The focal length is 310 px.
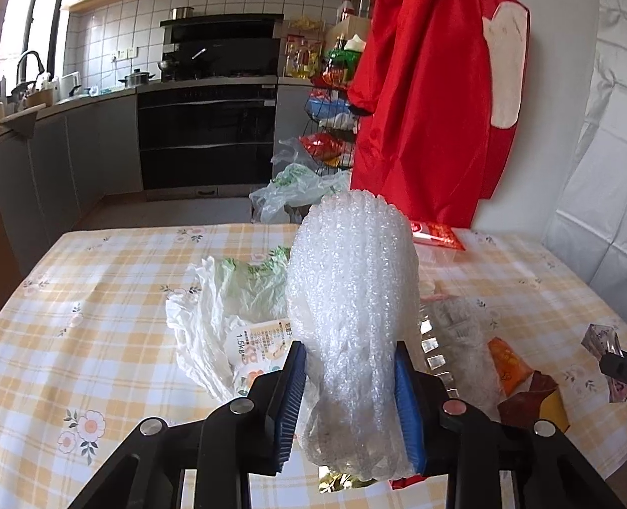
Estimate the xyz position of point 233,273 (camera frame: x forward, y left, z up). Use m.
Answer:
(0.335, 0.089, -0.021)

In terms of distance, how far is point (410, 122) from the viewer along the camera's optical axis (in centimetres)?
52.8

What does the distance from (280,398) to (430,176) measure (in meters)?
0.603

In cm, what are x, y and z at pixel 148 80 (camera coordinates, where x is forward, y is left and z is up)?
(182.3, 128.7, 131.9)

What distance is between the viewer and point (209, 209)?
1.823 m

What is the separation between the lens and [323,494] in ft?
0.674

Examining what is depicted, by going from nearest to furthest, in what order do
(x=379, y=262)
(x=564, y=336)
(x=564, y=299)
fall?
(x=379, y=262) → (x=564, y=336) → (x=564, y=299)

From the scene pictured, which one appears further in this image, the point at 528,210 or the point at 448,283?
the point at 528,210

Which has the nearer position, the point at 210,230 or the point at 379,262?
the point at 379,262

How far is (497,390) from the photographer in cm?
22.3

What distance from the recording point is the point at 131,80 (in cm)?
173.0

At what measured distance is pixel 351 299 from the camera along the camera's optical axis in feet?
0.379

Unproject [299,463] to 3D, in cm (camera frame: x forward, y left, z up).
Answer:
(23.1, 1.7, -18.6)

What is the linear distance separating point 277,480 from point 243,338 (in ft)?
0.441

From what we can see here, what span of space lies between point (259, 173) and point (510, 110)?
1685 millimetres

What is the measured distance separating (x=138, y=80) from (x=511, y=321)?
2.550m

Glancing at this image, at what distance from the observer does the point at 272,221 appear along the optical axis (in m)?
1.226

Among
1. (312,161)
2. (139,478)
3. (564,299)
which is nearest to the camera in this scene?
(139,478)

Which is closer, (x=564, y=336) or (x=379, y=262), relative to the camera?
(x=379, y=262)

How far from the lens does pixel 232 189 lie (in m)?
1.982

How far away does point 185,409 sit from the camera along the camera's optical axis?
0.266m

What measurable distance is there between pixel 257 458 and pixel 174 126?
6.710 ft

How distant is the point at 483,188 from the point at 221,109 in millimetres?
1639
